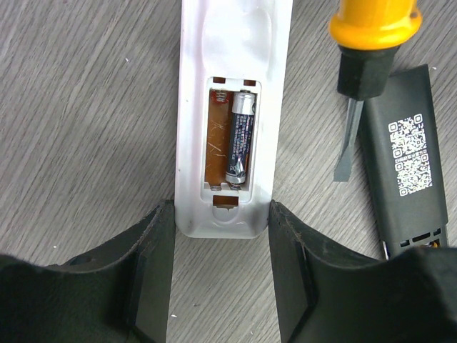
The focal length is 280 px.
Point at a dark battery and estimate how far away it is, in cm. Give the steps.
Position in the image: (243, 108)
Edges: (236, 184), (245, 92)
Size in pixels = √((245 - 236)² + (184 - 92)²) = 92 px
Actual size ≈ 4.3 cm
Distance = focal length × actual size / size in pixels = 280 × 4.3 / 92 = 13.1 cm
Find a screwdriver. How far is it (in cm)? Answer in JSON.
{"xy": [368, 28], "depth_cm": 5.9}
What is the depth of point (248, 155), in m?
0.137
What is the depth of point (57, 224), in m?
0.148
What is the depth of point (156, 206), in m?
0.151
